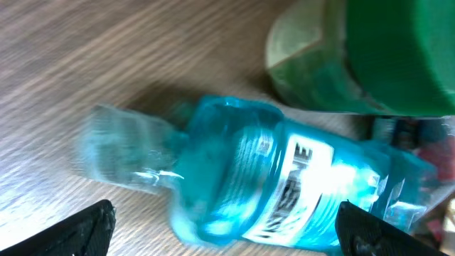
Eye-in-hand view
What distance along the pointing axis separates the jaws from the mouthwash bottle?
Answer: ~0.8 centimeters
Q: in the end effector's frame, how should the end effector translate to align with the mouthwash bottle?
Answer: right by 1.5 centimeters, then up by 1.3 centimeters
